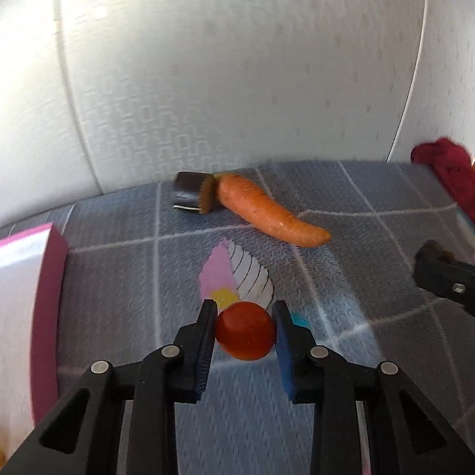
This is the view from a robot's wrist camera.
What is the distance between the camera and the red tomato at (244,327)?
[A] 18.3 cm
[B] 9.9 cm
B
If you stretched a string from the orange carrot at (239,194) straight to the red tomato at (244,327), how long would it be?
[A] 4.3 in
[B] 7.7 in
A
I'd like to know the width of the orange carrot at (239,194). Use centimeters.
2.4 cm.
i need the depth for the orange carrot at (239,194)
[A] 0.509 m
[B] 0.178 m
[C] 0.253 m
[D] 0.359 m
B
